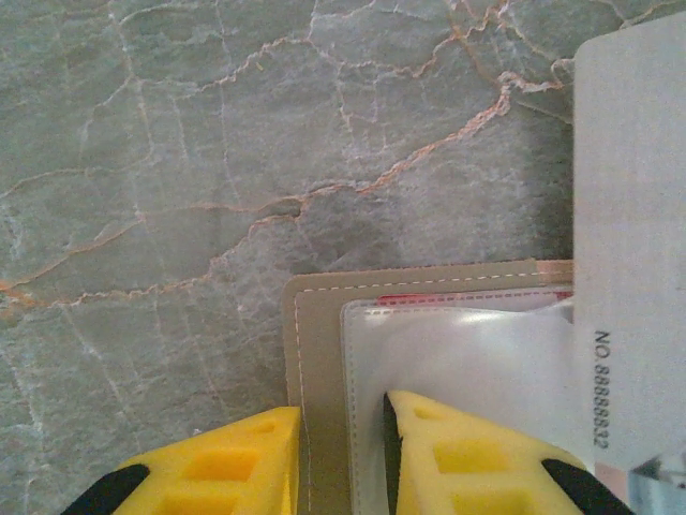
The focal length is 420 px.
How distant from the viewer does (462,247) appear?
0.097 m

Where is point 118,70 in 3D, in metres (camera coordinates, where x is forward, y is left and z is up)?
(0.095, 0.050, 0.043)

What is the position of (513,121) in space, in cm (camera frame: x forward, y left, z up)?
(9.6, -4.0, 3.1)

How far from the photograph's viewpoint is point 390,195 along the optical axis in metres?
0.097

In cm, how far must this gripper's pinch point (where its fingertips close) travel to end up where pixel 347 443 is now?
1.0

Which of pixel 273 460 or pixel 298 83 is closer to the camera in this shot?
pixel 273 460

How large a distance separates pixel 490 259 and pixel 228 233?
0.061 m

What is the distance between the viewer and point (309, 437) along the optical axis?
99 mm

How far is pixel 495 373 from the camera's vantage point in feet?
0.307

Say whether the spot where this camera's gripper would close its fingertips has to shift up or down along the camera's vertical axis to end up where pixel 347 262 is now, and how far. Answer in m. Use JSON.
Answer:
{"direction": "up", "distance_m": 0.034}

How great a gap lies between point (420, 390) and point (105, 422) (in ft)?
0.245

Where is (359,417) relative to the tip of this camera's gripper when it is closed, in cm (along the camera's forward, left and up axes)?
(0.4, -0.4, -0.2)

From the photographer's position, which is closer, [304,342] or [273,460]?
[273,460]

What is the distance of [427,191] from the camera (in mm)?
97

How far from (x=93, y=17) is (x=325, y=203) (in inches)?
2.62

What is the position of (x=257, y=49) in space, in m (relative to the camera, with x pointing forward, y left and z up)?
(0.095, 0.018, 0.047)

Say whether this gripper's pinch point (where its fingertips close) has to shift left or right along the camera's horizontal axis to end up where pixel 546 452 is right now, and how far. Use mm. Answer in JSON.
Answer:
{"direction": "right", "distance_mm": 31}

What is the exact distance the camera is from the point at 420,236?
97 millimetres

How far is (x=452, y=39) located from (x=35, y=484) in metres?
0.143

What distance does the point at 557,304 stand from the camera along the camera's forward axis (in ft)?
0.300

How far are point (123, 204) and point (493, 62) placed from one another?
9.0cm

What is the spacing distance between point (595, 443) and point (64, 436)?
121 millimetres

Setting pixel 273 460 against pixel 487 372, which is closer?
pixel 273 460

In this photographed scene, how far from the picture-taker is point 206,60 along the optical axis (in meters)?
0.095

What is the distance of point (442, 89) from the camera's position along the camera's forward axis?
95mm
